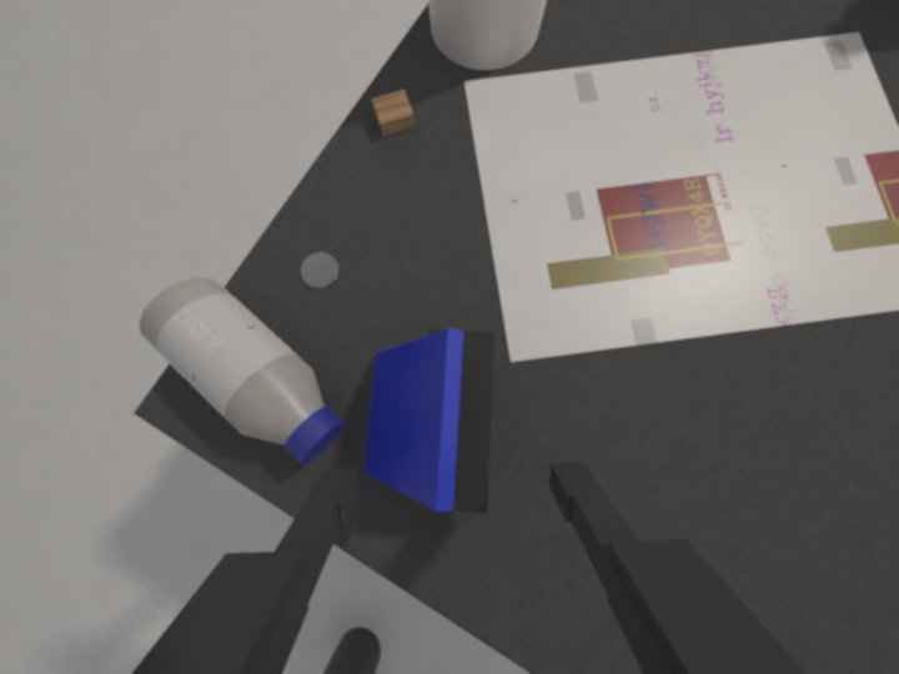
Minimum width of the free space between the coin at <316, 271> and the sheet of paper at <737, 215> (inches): 4.0
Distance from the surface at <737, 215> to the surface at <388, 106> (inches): 9.8
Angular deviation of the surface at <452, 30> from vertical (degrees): 2
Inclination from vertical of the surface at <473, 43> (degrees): 2
